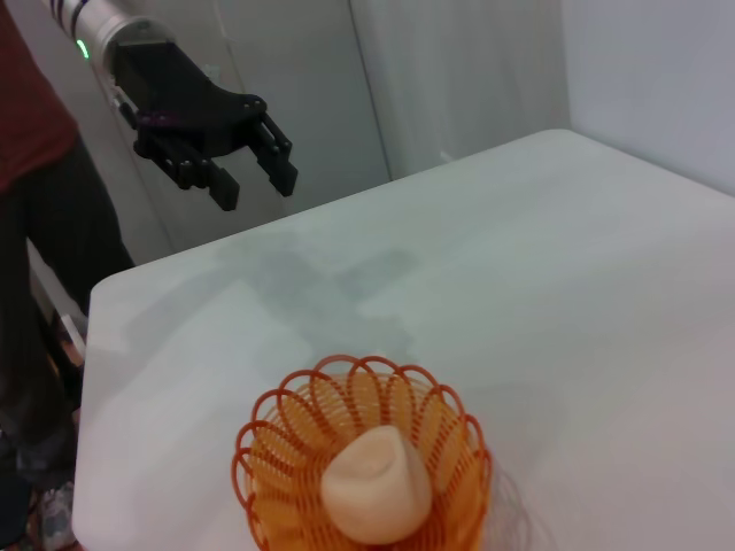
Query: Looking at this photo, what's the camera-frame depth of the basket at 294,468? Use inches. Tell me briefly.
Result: Approximately 16.7 in.
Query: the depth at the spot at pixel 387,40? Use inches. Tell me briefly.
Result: Roughly 76.2 in from the viewpoint.
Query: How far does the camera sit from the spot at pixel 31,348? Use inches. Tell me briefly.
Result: 58.1 in from the camera.
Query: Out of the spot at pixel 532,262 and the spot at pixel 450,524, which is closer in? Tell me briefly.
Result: The spot at pixel 450,524.
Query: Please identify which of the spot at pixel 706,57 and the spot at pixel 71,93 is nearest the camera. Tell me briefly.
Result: The spot at pixel 706,57 is closer to the camera.
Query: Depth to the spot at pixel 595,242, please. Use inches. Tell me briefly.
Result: Close to 25.4 in.
